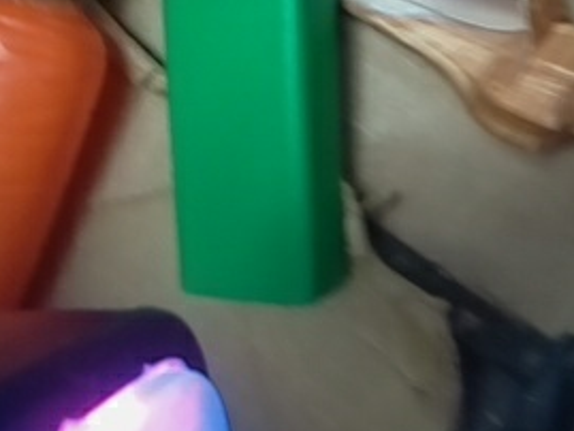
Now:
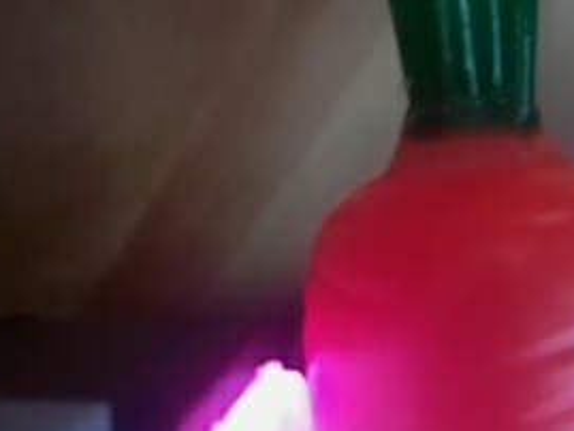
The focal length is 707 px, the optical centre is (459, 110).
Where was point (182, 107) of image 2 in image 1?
out of view
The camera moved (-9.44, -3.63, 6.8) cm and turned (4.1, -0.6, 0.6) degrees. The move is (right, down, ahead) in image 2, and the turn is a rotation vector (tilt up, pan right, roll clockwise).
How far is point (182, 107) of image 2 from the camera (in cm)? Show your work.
In image 1: out of view, so can't triangulate
Depth by eye ≈ 8.0 cm
